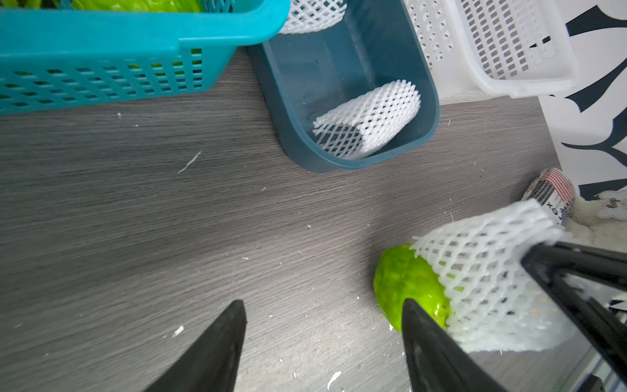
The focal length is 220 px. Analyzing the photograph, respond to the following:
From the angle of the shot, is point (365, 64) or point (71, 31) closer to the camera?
point (71, 31)

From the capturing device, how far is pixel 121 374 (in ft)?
0.454

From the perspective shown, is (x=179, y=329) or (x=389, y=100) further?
(x=389, y=100)

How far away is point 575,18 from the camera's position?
1.503 ft

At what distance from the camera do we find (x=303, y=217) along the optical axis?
0.207 metres

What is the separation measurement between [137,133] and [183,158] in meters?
0.034

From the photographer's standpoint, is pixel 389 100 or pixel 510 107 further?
pixel 510 107

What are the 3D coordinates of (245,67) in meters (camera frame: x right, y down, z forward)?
(-0.071, -0.109, 0.210)

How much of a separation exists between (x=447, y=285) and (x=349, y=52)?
246 mm

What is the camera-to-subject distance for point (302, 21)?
0.702 feet

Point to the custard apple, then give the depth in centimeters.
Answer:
(407, 288), 17.5 centimeters

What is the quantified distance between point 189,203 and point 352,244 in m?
0.152

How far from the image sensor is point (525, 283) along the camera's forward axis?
0.132 metres

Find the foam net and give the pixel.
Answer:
(475, 271)

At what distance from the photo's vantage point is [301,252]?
0.656ft

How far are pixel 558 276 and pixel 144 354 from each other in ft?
0.816

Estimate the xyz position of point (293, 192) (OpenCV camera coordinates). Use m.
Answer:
(-0.024, 0.003, 0.208)

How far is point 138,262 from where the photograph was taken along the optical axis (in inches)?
5.97

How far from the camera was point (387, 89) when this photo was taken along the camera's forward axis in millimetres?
204
